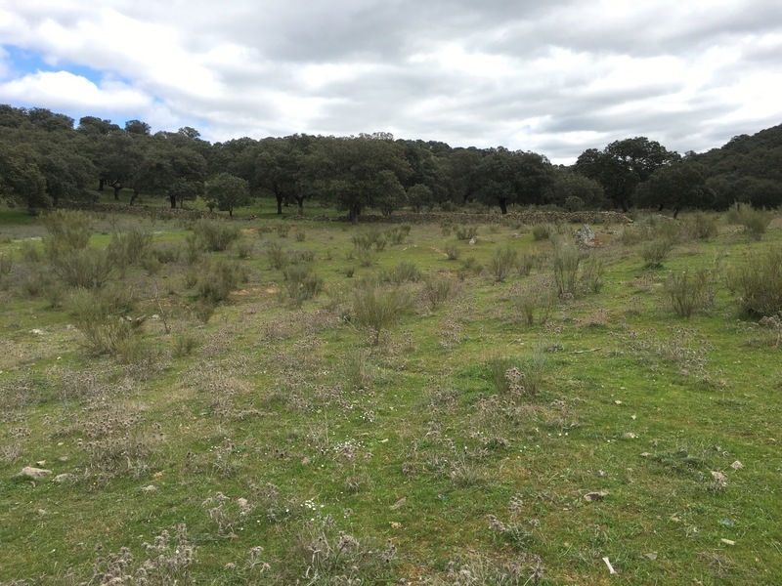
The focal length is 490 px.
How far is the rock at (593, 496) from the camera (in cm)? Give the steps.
Edges: (583, 498), (607, 494)
True span ≈ 16.7 cm
Span in pixels = √((607 - 583)² + (498 - 494)²) = 24 px
Distance from the camera = focal length · true span / span in pixels = 490 · 16.7 / 24 = 341.0 cm
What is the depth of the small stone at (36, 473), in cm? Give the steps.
Edges: (21, 470), (49, 475)
True span ≈ 25.7 cm
Span in pixels = √((49 - 21)² + (475 - 470)²) = 28 px
Distance from the camera = focal length · true span / span in pixels = 490 · 25.7 / 28 = 449.8 cm
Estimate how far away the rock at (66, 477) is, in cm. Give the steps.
Edges: (52, 479), (76, 476)
True span ≈ 20.3 cm
Span in pixels = √((76 - 52)² + (479 - 476)²) = 24 px
Distance from the camera = focal length · true span / span in pixels = 490 · 20.3 / 24 = 414.5 cm
